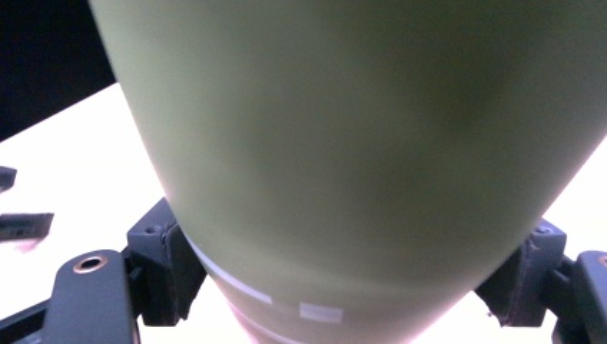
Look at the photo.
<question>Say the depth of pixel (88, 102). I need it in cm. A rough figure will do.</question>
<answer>45 centimeters</answer>
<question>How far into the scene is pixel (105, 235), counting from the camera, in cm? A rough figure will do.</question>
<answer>29 centimeters</answer>
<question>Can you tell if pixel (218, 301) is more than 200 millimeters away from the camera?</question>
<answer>yes</answer>
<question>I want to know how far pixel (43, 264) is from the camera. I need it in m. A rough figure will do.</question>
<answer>0.27 meters</answer>
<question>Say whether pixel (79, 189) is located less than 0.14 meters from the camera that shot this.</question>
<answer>no</answer>
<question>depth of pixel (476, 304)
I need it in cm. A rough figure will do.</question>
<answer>23 centimeters</answer>
